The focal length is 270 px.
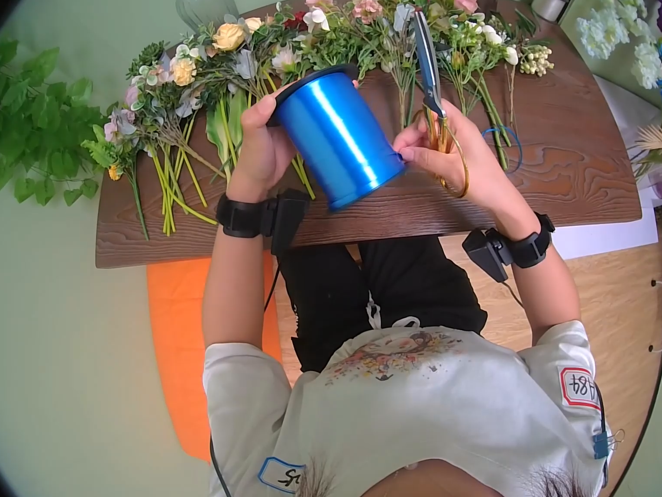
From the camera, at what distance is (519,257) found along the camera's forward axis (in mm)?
218

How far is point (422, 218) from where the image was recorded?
324 millimetres

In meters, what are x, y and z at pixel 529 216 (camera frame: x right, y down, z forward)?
(0.185, -0.031, 0.198)

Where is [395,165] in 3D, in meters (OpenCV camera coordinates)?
(0.050, -0.066, 0.200)

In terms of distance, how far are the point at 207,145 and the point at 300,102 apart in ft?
1.008

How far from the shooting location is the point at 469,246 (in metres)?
0.250

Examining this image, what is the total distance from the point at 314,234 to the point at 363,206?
0.073 metres

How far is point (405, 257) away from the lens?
0.493 meters

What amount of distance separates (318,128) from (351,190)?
55 mm

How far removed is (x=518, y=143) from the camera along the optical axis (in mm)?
303

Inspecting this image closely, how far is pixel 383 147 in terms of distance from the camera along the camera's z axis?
19.7 cm

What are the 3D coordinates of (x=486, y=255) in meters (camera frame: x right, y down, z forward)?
(0.161, 0.007, 0.244)

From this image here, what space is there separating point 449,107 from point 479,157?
0.168ft

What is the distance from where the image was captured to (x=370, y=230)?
13.29 inches

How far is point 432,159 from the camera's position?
0.672ft

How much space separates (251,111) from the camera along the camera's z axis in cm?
16.8

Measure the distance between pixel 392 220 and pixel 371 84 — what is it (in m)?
0.222

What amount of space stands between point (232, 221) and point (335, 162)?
0.115 metres
